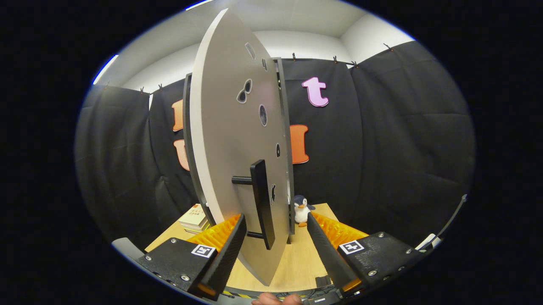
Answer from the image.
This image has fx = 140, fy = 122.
Operator: whats closer to the camera the small penguin plush at (302, 209) or the surface at (352, 196)
Robot: The small penguin plush at (302, 209) is in front.
Operator: How far are the small penguin plush at (302, 209) and the surface at (312, 99) from each other, in inches?
Robot: It's about 29.7 inches.
Operator: Give me the range from the camera to the surface at (350, 100). (in inches)
Robot: 30.9 inches or so.
